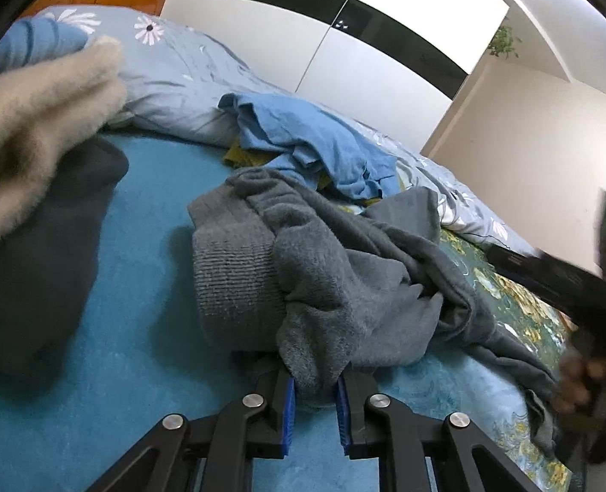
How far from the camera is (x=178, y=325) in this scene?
0.15 meters

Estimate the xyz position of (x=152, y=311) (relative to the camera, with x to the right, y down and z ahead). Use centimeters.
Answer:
(-10.2, 4.1, 15.3)

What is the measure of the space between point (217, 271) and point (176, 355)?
0.07 metres

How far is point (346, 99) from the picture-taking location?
1.53m

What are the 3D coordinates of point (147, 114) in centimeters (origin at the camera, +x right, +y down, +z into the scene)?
(-24.3, -21.6, 32.5)

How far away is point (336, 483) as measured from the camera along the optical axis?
10.7cm

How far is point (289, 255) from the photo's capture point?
109 millimetres

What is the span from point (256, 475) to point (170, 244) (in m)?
0.19

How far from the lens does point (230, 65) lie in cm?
96.5

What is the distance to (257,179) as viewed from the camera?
16.3 cm

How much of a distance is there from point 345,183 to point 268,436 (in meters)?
0.36

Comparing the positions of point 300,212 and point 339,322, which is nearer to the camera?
point 339,322

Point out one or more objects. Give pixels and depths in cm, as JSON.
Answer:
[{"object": "grey sweater", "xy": [306, 279], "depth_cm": 10.4}, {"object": "bed", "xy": [147, 219], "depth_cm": 21.8}]

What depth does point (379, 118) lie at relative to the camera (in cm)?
161.9

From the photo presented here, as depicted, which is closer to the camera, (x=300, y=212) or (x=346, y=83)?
(x=300, y=212)

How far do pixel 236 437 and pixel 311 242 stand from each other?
81 mm

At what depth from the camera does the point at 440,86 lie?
57.09 inches

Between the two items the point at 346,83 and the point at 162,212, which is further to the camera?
the point at 346,83
